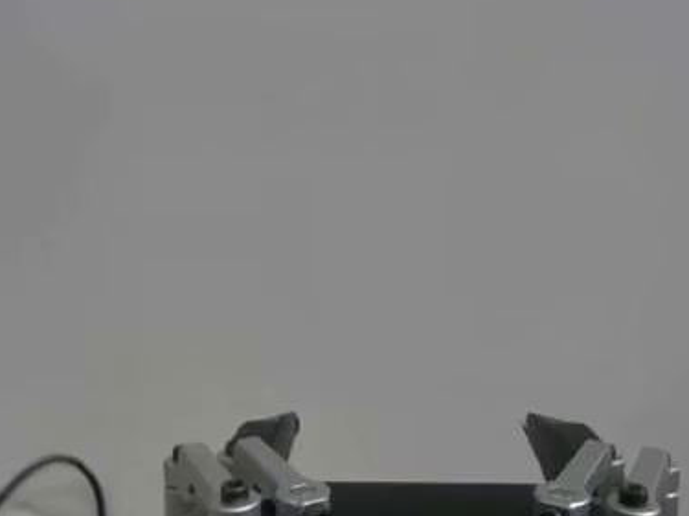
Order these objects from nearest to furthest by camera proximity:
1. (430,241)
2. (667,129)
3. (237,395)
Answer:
(667,129), (430,241), (237,395)

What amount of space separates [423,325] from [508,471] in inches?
4.89

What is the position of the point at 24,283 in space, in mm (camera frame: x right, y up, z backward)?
(-308, -26, -607)

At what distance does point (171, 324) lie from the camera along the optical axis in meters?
0.541

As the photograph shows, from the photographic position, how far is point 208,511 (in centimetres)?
14.5

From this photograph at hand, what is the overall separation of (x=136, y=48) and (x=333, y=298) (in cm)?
28.5

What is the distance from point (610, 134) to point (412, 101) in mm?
142

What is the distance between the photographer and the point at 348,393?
479mm

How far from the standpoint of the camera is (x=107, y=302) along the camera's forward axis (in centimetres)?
57.1

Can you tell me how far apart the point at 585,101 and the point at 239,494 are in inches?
14.08

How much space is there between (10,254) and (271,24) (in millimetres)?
342

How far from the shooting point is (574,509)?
0.139 meters

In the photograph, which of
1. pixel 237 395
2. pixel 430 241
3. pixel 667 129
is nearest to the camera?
pixel 667 129

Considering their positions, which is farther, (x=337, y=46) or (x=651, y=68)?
(x=337, y=46)

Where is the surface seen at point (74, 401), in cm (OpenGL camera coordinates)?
(-25.2, -13.5, -58.0)

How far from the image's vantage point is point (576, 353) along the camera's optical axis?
417 mm

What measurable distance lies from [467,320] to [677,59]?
0.221m

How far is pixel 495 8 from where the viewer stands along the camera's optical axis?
42.1cm

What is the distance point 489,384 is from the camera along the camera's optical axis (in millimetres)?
439

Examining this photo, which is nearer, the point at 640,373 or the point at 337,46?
the point at 640,373

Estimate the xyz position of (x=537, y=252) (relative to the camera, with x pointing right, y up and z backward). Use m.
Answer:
(0.136, 0.004, -0.422)

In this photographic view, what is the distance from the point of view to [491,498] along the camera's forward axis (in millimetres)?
155

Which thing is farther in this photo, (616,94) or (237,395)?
(237,395)
